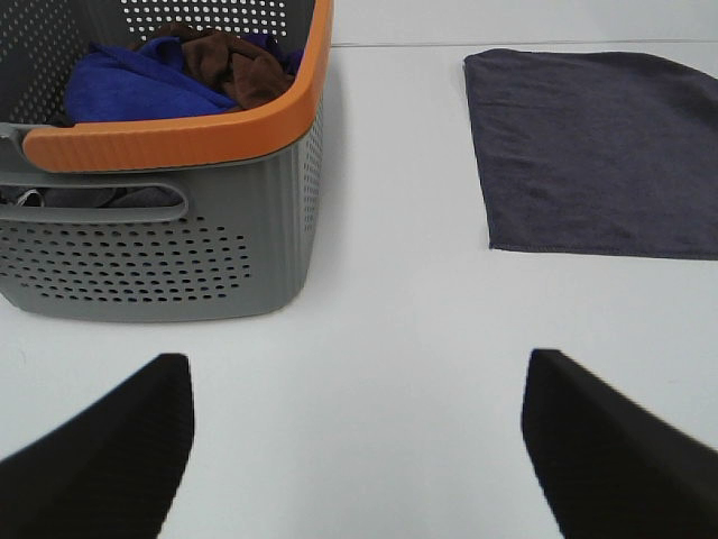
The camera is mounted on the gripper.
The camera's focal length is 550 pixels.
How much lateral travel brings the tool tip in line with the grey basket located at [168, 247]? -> Left 115mm
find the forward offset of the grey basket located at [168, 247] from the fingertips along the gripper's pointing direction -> Roughly 225mm
